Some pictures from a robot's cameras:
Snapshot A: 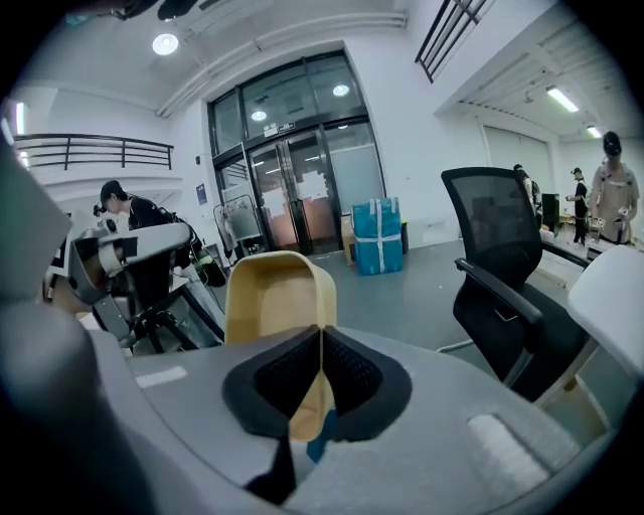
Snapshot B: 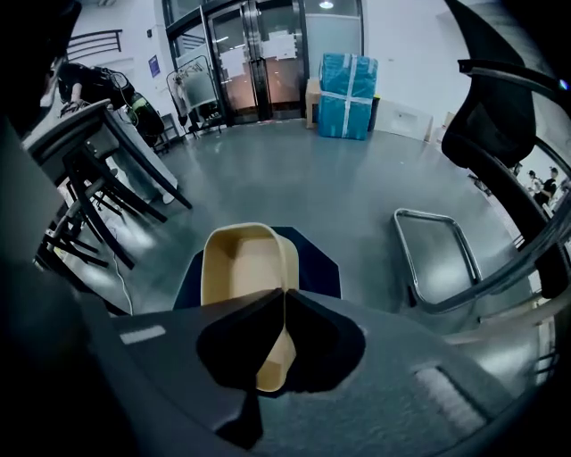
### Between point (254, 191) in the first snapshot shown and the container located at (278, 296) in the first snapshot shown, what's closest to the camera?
the container located at (278, 296) in the first snapshot shown

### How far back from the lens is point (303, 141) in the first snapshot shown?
about 2.41 m

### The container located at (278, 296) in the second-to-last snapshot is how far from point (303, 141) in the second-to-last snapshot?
about 3.09 m

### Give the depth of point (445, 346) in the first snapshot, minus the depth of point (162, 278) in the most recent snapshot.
0.22 m

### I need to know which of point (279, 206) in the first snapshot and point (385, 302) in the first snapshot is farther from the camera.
point (279, 206) in the first snapshot

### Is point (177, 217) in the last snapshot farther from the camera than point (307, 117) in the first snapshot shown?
no

